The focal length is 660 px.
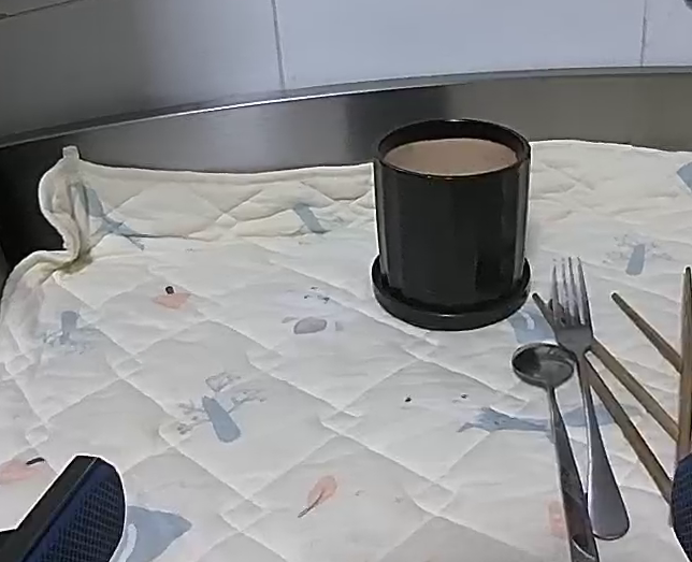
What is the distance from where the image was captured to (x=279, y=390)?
15.97 inches

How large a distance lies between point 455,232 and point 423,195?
0.031 m

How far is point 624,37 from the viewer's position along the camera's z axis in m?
0.543

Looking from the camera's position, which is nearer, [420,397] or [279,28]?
[420,397]

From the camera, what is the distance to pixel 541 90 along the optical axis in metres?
0.540

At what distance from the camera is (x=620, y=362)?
39.4 centimetres

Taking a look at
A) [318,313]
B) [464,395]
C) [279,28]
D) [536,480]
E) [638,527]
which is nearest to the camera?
[638,527]

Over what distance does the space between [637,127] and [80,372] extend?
1.693ft

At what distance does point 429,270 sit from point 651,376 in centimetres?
15.8

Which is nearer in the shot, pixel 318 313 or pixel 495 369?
pixel 495 369

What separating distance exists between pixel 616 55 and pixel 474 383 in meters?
0.357

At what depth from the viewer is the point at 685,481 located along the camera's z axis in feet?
0.340

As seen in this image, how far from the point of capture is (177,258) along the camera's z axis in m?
0.546

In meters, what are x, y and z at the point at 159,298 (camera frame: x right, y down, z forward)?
(-0.145, 0.014, 0.501)

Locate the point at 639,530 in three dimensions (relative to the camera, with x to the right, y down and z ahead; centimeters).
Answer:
(14.3, 12.5, 28.9)

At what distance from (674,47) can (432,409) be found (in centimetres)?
43.3

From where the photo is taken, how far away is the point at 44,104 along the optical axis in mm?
535

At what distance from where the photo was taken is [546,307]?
45.0 cm

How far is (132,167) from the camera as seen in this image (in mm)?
545

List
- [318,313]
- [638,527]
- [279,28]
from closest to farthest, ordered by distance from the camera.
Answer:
[638,527] → [318,313] → [279,28]

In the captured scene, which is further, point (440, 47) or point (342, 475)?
point (440, 47)

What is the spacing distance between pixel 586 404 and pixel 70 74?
0.483m

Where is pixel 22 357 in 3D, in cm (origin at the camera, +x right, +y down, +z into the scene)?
(-24.0, 5.7, 44.7)
